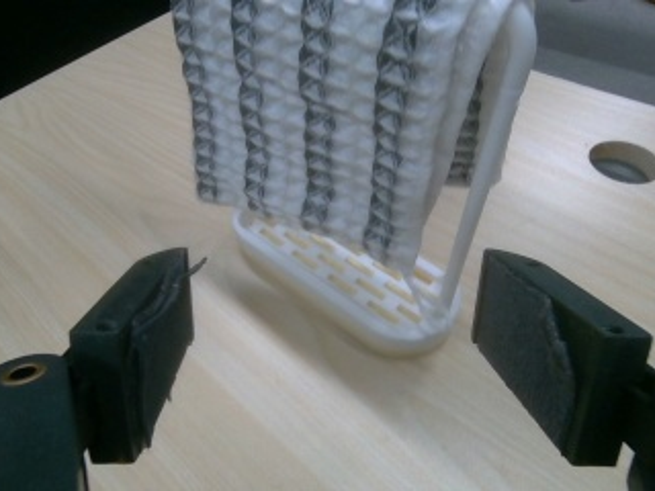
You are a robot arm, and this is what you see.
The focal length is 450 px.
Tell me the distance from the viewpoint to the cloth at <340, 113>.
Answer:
184 mm.
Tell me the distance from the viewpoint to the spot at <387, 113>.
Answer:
167 mm.
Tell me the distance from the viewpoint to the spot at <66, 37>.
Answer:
967 mm.
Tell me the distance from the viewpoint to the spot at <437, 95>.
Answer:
149 mm.
